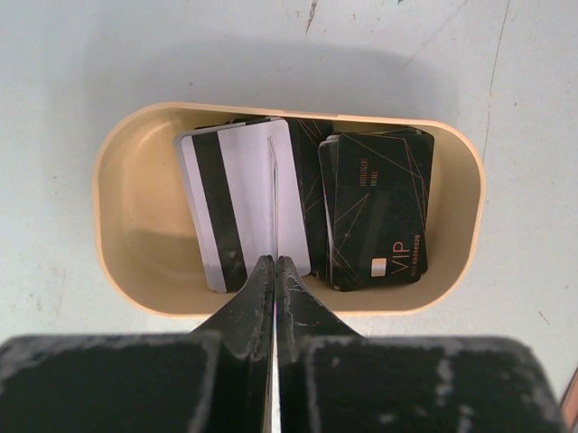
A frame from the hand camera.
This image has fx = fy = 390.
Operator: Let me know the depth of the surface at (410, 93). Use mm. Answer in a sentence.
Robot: The range from the camera to the surface at (410, 93) is 226 mm.
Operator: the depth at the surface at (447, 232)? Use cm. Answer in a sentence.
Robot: Measured from the camera, the surface at (447, 232) is 22.2 cm away.
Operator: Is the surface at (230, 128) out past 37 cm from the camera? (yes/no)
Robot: No
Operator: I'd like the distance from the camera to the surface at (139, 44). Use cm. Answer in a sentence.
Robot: The depth of the surface at (139, 44) is 19.5 cm.
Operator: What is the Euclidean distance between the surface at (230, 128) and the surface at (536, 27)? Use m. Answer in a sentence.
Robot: A string stretched from the surface at (230, 128) to the surface at (536, 27) would measure 0.191 m.
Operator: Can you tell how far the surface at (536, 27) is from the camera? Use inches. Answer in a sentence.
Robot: Seen from the camera, the surface at (536, 27) lies at a depth of 9.0 in.
